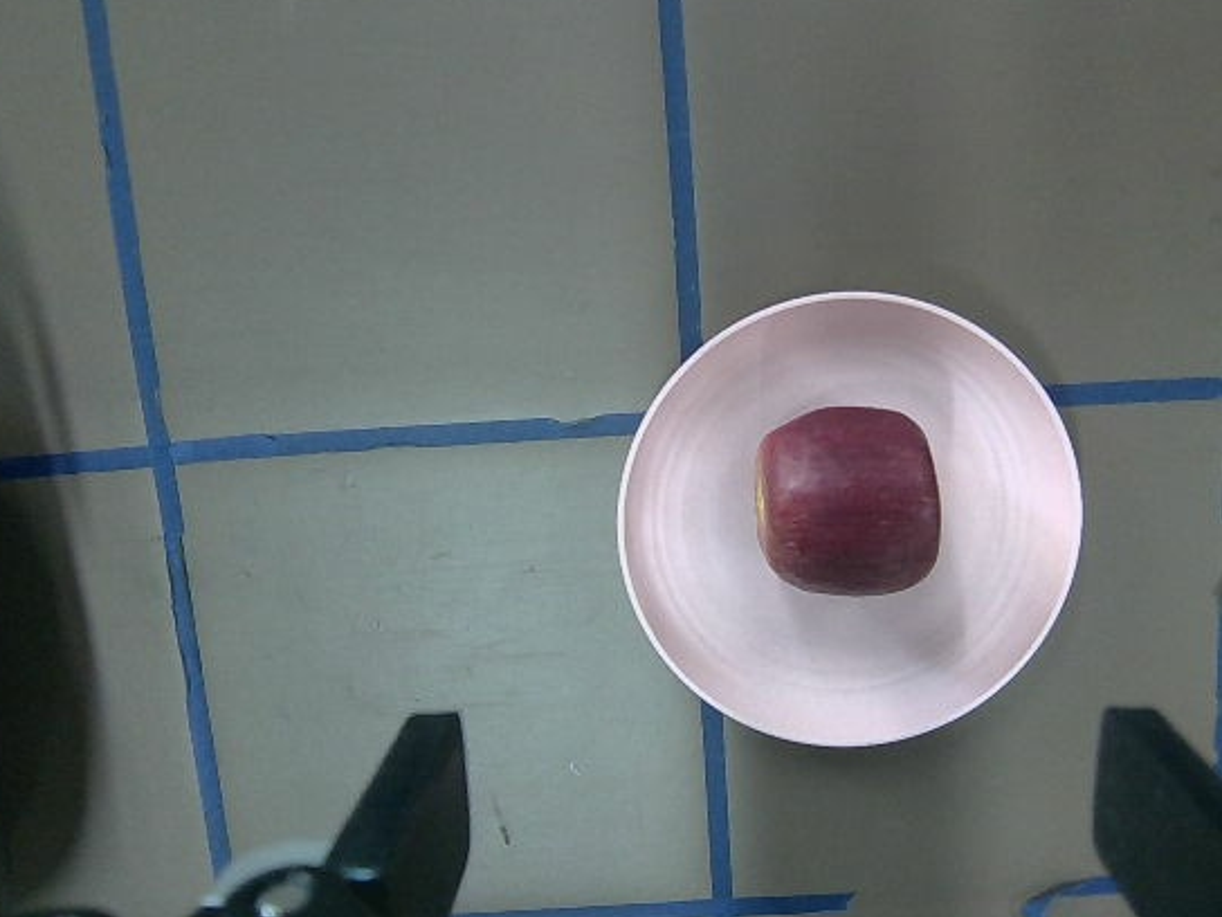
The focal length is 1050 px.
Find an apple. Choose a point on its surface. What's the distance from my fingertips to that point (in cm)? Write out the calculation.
Where the fingertips would meet: pixel (779, 739), depth ≈ 15.9 cm
Apple: pixel (847, 493), depth ≈ 38.9 cm
Forward = object depth − fingertip depth = 38.9 − 15.9 = 23.0 cm
Right of the fingertips ≈ 4.2 cm
Down from the fingertips ≈ -3.5 cm
Distance = √(forward² + right² + down²) = √(23.0² + 4.2² + (-3.5)²) = 23.6 cm
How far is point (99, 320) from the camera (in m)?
0.459
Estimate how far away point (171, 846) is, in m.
0.505
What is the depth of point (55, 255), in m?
0.454
